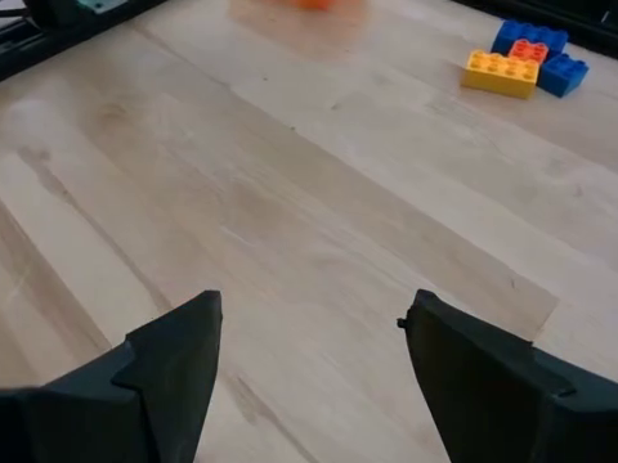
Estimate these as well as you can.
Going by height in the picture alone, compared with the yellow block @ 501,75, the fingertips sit lower.
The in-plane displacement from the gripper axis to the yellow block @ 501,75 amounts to 0.199 m right and 0.059 m up.
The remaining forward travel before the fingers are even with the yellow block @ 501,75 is 0.324 m.
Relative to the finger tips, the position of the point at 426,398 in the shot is lower.
